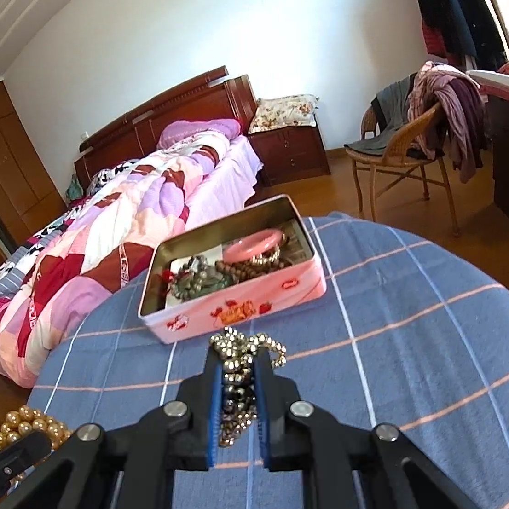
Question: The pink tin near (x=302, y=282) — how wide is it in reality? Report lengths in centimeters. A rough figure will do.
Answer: 21 centimeters

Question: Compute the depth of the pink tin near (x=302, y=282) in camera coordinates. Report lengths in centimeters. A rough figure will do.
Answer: 26 centimeters

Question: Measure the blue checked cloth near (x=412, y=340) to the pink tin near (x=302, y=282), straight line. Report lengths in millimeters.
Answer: 117 millimeters

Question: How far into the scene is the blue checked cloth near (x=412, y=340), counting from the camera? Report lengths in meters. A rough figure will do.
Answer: 0.19 meters

